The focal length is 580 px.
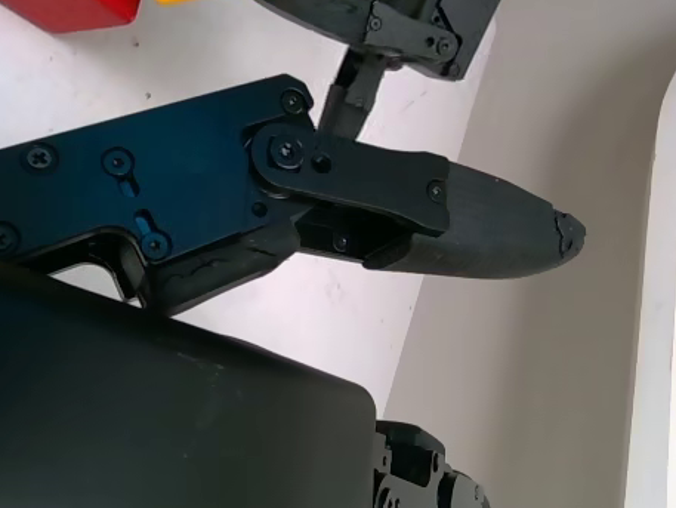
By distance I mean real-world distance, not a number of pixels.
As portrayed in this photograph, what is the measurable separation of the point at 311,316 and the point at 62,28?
329mm

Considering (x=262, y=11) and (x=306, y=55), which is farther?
(x=306, y=55)

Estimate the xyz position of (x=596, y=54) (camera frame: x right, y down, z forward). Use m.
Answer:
(0.475, -0.366, 1.065)

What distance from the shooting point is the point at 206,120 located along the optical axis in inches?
3.36

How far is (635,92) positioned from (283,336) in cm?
84.3

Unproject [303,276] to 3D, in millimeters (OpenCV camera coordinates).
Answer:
(-29, 19, 491)

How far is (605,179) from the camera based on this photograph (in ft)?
3.08

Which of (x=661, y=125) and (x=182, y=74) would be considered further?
(x=661, y=125)

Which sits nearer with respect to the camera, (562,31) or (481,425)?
(481,425)

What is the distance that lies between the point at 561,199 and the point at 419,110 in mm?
366

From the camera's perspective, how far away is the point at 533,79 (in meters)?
1.07

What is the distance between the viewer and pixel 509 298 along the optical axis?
0.89 metres

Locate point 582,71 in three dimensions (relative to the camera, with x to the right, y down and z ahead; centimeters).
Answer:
(44.2, -33.0, 105.3)

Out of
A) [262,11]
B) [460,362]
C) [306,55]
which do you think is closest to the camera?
[262,11]

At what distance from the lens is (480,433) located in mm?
806

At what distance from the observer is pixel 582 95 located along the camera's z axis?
1.03 meters

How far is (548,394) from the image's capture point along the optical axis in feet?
2.65

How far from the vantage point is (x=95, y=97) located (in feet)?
0.88

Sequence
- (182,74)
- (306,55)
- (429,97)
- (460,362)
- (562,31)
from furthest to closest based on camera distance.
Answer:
(562,31)
(460,362)
(429,97)
(306,55)
(182,74)

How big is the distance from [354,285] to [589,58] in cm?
75.3

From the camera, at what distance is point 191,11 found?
317 mm

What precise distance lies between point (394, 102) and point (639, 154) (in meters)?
0.54

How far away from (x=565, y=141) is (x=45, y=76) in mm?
915
